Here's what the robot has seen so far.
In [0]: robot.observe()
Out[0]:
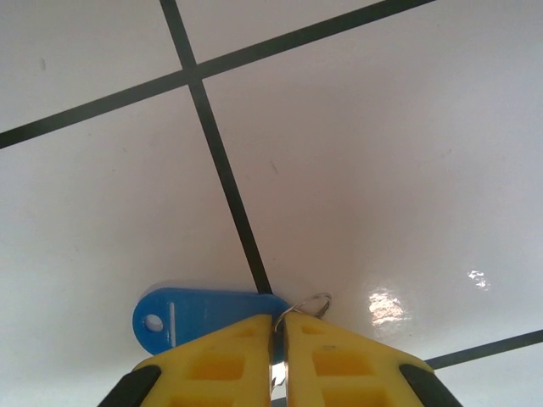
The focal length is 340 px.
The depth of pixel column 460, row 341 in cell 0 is 98 millimeters.
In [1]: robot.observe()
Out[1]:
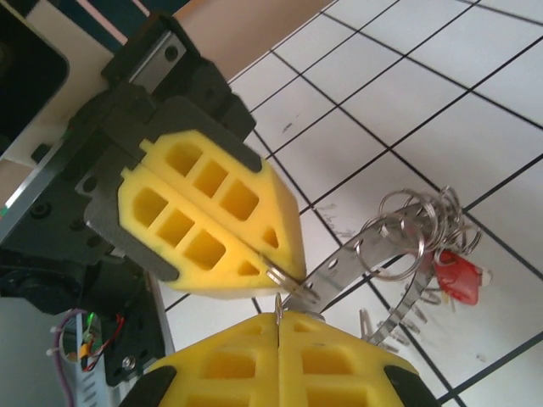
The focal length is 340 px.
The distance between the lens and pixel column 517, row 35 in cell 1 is 348 millimeters.
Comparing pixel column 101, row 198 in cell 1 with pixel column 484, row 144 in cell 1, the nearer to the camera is pixel column 101, row 198 in cell 1.
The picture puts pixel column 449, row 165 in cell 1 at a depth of 309 millimeters.
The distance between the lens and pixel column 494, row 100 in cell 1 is 322 millimeters.
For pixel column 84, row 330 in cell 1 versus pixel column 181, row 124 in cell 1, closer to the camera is pixel column 181, row 124 in cell 1.
